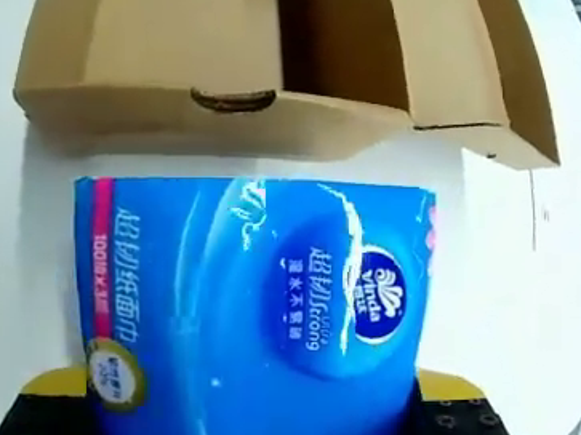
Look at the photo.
Estimate the camera's range to point x=404, y=18.
Maybe 139 mm.

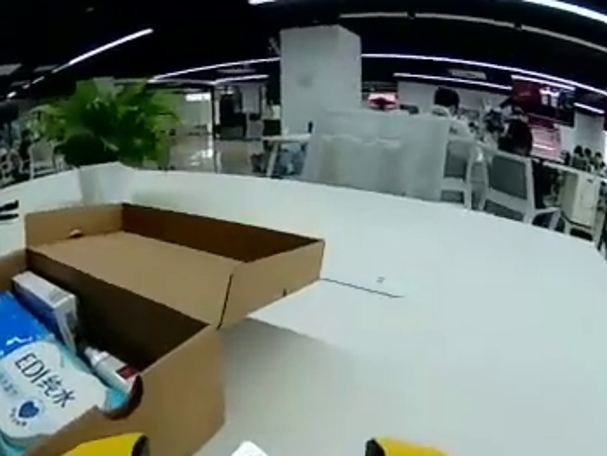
Estimate the camera's range to the potted plant seen at x=112, y=122.
Maybe 707 mm.

